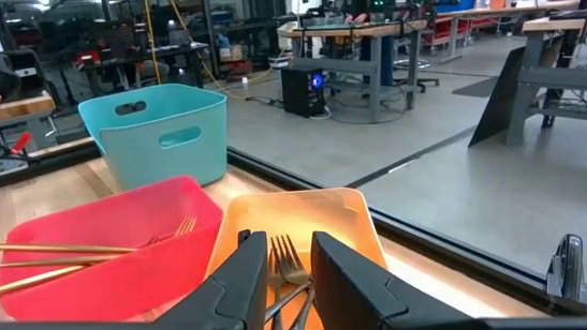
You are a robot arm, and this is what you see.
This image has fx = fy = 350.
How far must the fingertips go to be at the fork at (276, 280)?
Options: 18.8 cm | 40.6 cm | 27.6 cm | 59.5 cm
18.8 cm
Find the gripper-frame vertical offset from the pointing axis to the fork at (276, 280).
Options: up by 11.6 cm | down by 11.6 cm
down by 11.6 cm
